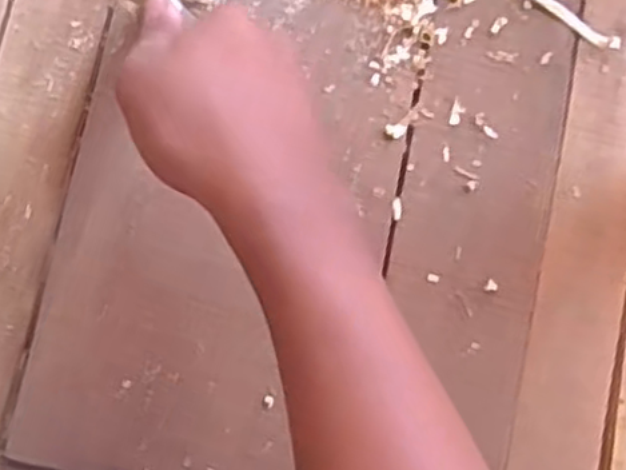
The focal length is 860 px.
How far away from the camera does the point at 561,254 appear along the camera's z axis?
561 mm

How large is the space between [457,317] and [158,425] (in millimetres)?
190

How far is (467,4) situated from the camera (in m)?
0.57

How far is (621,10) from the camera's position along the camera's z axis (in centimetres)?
58.7

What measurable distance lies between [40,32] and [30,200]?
0.11m

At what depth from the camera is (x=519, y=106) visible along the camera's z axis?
0.56 m

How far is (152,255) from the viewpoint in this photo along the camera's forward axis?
50.8 centimetres

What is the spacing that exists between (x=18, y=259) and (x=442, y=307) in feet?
0.84

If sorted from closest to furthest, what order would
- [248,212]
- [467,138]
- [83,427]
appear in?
[248,212] < [83,427] < [467,138]

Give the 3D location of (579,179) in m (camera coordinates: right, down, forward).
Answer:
(0.161, -0.035, 0.568)

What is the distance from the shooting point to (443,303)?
0.54 m

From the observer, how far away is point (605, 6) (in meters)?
0.59

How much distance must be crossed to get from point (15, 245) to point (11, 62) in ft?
0.38

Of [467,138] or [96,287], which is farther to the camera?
[467,138]

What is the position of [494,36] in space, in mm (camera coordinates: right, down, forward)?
(112, -127, 568)

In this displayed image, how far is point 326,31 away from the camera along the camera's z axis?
54.9 cm

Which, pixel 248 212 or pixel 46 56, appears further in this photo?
pixel 46 56

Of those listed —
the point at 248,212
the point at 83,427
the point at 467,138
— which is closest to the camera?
the point at 248,212

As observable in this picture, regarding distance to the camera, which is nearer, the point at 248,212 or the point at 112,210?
the point at 248,212

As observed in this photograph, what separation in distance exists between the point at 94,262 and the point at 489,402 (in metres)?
0.25

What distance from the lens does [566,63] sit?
57.2cm

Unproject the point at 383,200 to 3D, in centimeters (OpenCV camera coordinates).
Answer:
(4.1, -2.1, 54.3)

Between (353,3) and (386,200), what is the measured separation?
12.8 centimetres
